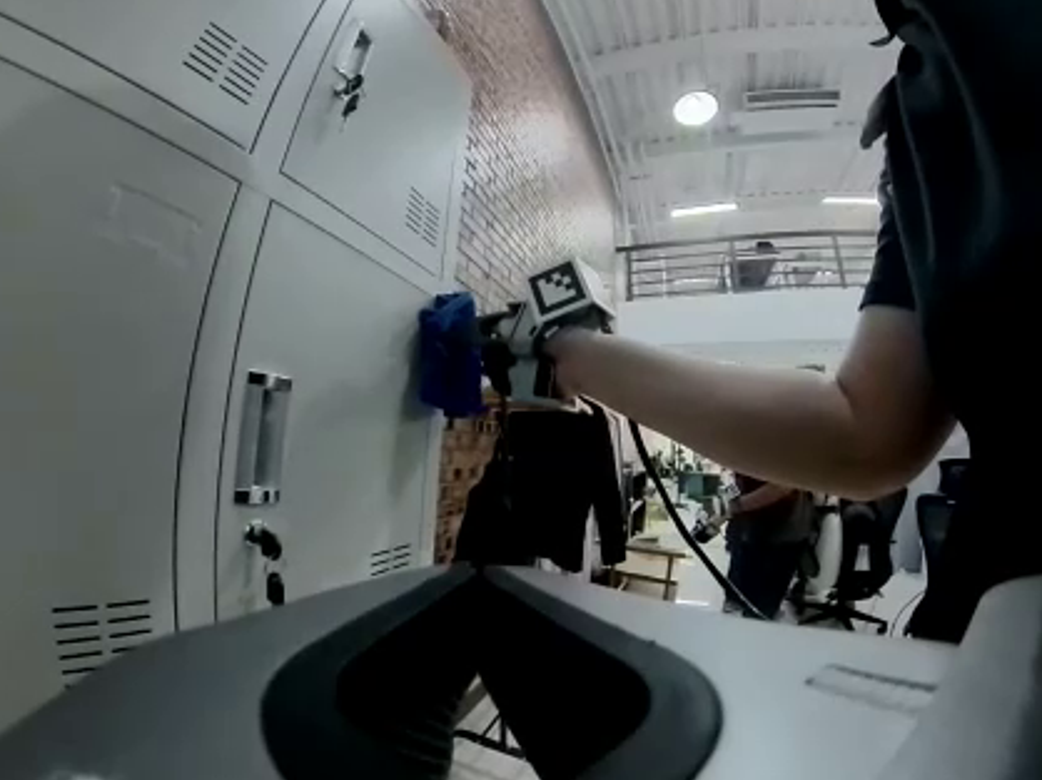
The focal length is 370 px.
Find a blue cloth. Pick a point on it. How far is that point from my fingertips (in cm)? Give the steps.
Where the fingertips would meet: at (502, 559), depth ≈ 11.0 cm
Blue cloth: at (452, 340), depth ≈ 46.4 cm
Ahead = object depth - fingertip depth = 46.4 - 11.0 = 35.4 cm
Right of the fingertips ≈ -3.8 cm
Down from the fingertips ≈ -11.2 cm
Total distance = sqrt(ahead^2 + right^2 + down^2) = sqrt(35.4^2 + (-3.8)^2 + (-11.2)^2) = 37.3 cm
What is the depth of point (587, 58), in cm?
325.0
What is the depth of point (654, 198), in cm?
478.5
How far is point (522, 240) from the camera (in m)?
1.945
